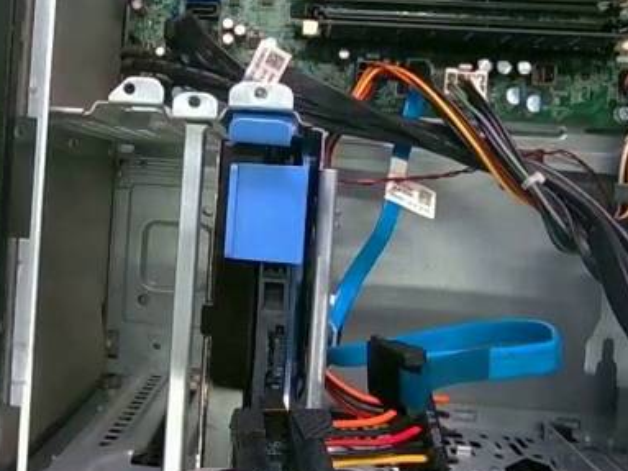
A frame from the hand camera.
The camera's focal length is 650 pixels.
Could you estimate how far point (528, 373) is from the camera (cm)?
19.6
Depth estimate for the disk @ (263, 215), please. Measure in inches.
7.0
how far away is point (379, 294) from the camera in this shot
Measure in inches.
13.5
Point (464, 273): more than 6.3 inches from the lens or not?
yes
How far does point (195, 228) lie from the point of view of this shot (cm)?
17.9
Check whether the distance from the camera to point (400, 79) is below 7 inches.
no
